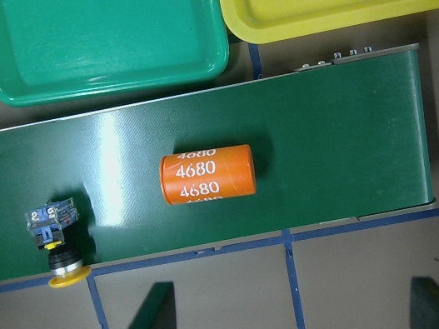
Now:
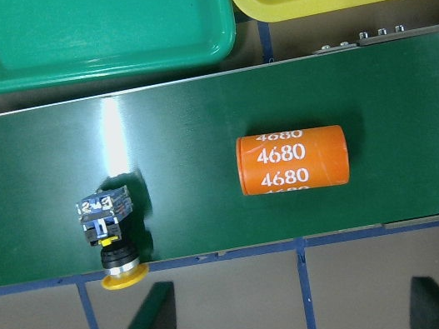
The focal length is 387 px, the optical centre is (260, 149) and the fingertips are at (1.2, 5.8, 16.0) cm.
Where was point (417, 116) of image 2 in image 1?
[381, 125]
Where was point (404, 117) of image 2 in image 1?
[368, 126]
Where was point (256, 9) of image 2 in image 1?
[246, 33]
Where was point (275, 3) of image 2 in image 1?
[262, 28]
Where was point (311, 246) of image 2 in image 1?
[298, 240]
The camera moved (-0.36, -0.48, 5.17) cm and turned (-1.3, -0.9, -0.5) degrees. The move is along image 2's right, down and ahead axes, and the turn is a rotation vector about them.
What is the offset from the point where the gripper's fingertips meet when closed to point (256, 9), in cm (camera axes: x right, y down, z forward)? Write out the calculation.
Same point in image 1: (246, 33)
Lens distortion: small
With the camera's turn undone = (246, 33) rotated by (1.3, 0.9, 0.5) degrees = (253, 23)
Shift in y = 23 - 9 = 14 px
Pixels from centre = 23 - 149 = -126 px
Depth = (focal length · move down - pixels from centre · move ahead) / shift = (387 · (-0.48) - (-126) · 5.17) / 14 = (-185.76 - (-651.42)) / 14 = 465.66 / 14 = 33.3 cm
Right of the camera = (x - centre x) · depth / focal length = (256 - 260) · 33.3 / 387 = -0.3 cm
Down from the camera = (y - centre y) · depth / focal length = (9 - 149) · 33.3 / 387 = -12.0 cm
Offset = (right, down, depth) - fingertips = (-0.3, -12.0, 33.3) - (1.2, 5.8, 16.0) = (-1.5, -17.8, 17.3) cm
Between the fingers? no
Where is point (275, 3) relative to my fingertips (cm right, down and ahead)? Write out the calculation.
Same point in image 1: (262, 28)
Lens distortion: small
With the camera's turn undone = (262, 28) rotated by (1.3, 0.9, 0.5) degrees = (269, 18)
Shift in y = 18 - 3 = 15 px
Pixels from centre = 18 - 149 = -131 px
Depth = (focal length · move down - pixels from centre · move ahead) / shift = (387 · (-0.48) - (-131) · 5.17) / 15 = (-185.76 - (-677.27)) / 15 = 491.51 / 15 = 32.8 cm
Right of the camera = (x - centre x) · depth / focal length = (275 - 260) · 32.8 / 387 = 1.3 cm
Down from the camera = (y - centre y) · depth / focal length = (3 - 149) · 32.8 / 387 = -12.4 cm
Offset = (right, down, depth) - fingertips = (1.3, -12.4, 32.8) - (1.2, 5.8, 16.0) = (0.1, -18.2, 16.8) cm
Between the fingers? no
